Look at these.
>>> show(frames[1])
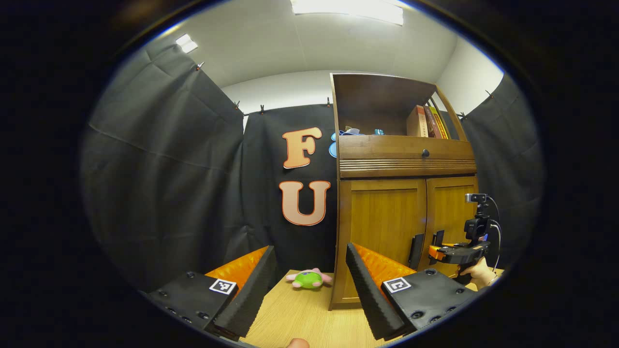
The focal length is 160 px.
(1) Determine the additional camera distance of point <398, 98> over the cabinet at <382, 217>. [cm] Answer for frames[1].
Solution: about 32.0 cm
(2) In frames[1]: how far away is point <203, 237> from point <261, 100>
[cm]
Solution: about 186.6 cm
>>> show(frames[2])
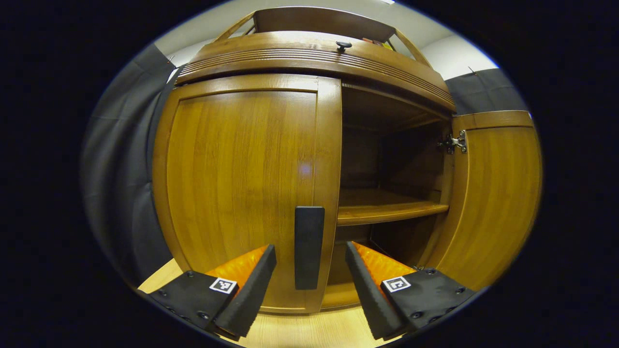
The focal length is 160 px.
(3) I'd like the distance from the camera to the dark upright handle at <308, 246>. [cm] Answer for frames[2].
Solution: about 17.7 cm
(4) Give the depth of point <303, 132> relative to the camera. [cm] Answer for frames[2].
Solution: about 17.9 cm
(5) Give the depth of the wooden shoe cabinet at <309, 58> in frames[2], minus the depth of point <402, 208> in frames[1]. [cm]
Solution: -23.6 cm
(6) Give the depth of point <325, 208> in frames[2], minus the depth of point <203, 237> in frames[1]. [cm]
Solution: -39.5 cm
